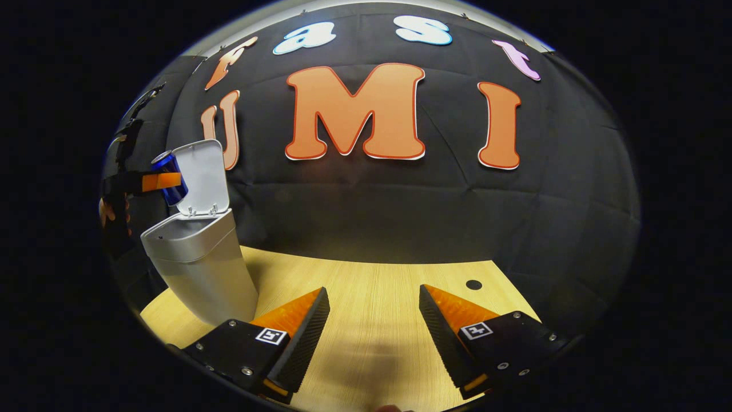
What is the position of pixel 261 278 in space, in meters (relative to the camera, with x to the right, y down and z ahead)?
(-0.323, 0.232, 0.455)

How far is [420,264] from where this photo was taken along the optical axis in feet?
1.798

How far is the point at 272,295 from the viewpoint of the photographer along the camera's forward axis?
39.4 centimetres

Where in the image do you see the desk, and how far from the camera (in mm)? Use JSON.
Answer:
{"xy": [371, 286], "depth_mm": 459}

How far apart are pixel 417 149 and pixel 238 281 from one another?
533mm

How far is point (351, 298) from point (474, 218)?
41.7 centimetres

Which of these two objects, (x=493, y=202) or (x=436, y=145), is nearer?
(x=436, y=145)

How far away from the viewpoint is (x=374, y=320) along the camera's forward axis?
344 millimetres

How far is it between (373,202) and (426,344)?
407 mm

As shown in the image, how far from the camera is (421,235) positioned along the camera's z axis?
19.67 inches

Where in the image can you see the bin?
(199, 268)

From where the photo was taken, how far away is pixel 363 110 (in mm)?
371

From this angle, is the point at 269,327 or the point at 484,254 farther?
the point at 484,254

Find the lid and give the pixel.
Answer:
(203, 178)

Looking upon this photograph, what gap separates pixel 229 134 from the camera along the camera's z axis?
15.59 inches

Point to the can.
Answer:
[177,196]

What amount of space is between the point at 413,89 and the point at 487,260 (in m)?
0.641

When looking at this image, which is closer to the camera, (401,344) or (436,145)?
(401,344)

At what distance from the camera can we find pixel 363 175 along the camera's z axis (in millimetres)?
440

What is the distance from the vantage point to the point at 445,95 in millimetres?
335

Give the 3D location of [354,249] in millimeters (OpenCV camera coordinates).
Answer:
(-38, 133, 544)
